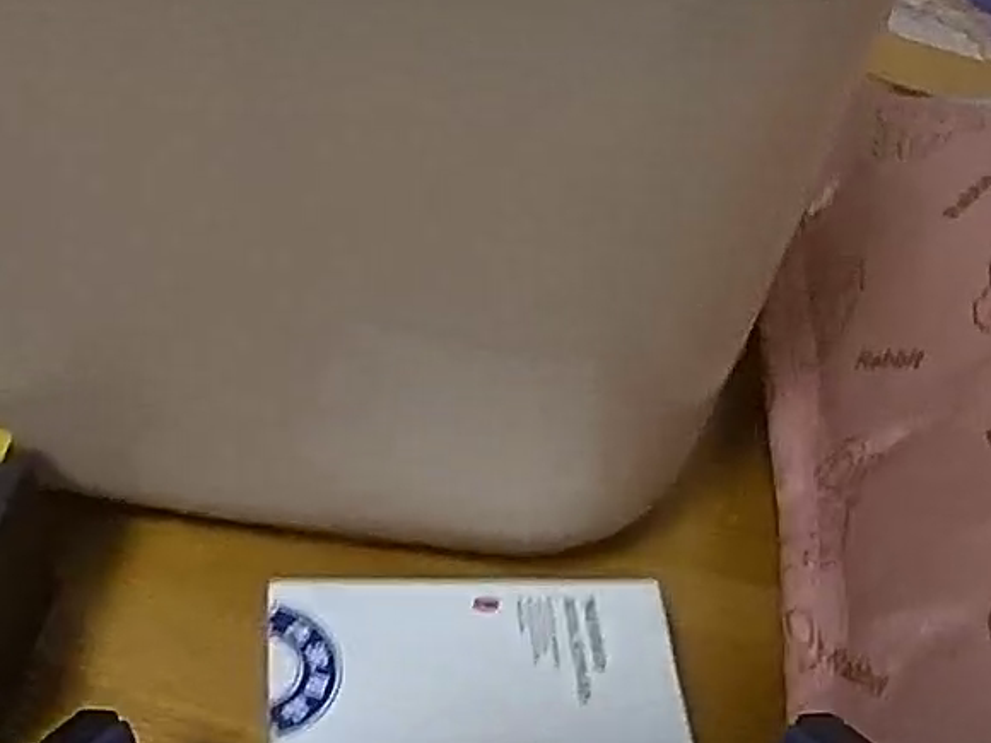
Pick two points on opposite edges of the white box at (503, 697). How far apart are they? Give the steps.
Actual size ≈ 5.9 cm
Edge pixels: (267, 697), (680, 697)
Apparent size = 680 − 267 = 413 px
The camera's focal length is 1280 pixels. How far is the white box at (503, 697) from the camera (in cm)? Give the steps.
Distance = focal length × actual size ÷ apparent size = 1280 × 5.9 ÷ 413 = 18.3 cm
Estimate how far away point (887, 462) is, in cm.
18.9
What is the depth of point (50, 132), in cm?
13.8
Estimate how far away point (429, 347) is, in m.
0.163
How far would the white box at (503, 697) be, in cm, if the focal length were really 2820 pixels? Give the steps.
Distance = focal length × actual size ÷ apparent size = 2820 × 5.9 ÷ 413 = 40.3 cm
